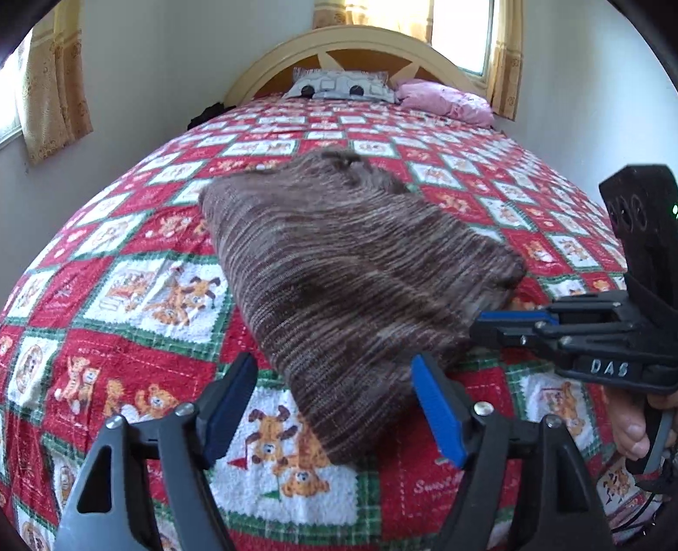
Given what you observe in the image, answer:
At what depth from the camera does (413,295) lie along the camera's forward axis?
0.504 ft

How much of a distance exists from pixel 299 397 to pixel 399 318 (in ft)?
0.230

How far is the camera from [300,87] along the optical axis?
119.3cm

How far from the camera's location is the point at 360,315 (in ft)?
0.446

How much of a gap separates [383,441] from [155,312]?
0.172m

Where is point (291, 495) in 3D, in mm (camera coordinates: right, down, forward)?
(-22, 102, 90)

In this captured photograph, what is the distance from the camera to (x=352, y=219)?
18.6 cm

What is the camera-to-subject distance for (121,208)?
0.898 feet

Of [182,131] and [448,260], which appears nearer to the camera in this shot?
[448,260]

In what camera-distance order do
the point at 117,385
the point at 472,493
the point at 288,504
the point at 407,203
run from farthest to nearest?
the point at 407,203 > the point at 117,385 > the point at 288,504 > the point at 472,493

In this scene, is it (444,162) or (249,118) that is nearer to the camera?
(444,162)

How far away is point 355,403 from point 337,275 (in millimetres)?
66

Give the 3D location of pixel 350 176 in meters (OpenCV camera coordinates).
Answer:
(0.011, -0.097, 0.247)

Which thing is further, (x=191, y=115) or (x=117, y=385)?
(x=191, y=115)

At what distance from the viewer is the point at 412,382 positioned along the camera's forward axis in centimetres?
11.7

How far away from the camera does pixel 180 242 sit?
21.8cm

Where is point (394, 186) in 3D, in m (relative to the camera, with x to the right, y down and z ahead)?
(0.050, -0.081, 0.225)

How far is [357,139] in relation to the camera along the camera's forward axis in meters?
0.486

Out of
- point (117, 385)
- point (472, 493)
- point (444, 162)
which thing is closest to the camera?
point (472, 493)

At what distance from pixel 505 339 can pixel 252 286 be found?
145 mm

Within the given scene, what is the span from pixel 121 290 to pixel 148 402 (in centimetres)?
11.1

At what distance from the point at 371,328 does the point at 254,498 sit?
10.6 cm

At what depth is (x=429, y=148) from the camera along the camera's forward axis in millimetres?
509
